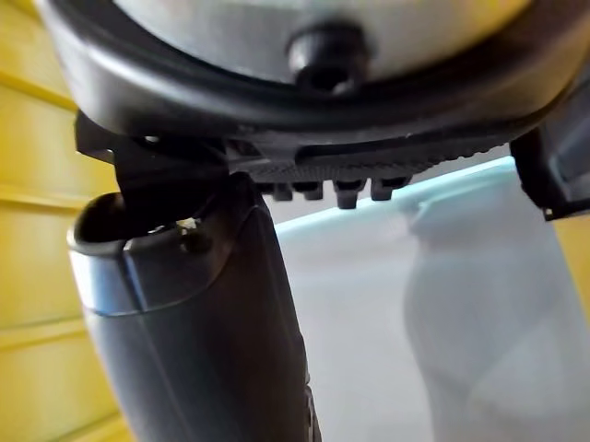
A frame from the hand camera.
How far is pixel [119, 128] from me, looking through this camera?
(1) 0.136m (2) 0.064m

(2) 0.064m

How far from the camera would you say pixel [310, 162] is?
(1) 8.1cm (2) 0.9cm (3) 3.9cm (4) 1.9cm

(1) 8.1cm

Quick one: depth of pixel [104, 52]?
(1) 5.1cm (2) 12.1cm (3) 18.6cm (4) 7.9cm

(1) 5.1cm

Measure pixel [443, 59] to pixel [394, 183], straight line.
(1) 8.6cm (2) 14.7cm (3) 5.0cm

(3) 5.0cm

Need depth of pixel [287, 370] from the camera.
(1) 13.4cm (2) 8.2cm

(2) 8.2cm

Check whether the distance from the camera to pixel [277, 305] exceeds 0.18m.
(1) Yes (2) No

(2) No

